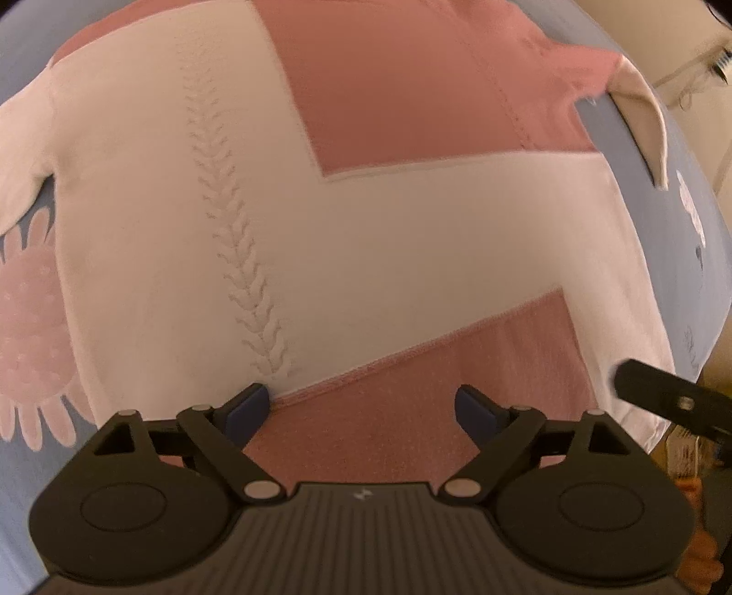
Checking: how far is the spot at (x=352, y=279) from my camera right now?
The depth is 6.4 in.
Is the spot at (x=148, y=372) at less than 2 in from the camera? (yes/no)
no
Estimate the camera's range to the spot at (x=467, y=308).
7.0 in, roughly.
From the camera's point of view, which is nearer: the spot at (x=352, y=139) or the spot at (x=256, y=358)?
The spot at (x=256, y=358) sits closer.
